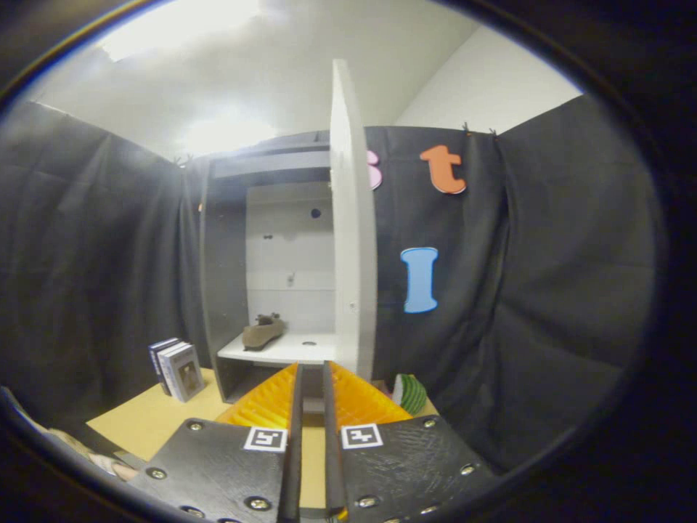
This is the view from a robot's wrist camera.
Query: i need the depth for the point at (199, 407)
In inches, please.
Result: 22.4 in
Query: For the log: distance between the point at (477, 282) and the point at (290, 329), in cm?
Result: 78.2 cm
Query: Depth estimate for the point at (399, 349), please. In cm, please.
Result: 99.3 cm
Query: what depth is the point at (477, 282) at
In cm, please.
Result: 89.7 cm
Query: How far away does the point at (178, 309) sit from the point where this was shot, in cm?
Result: 103.5 cm
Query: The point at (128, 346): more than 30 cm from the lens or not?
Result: Yes
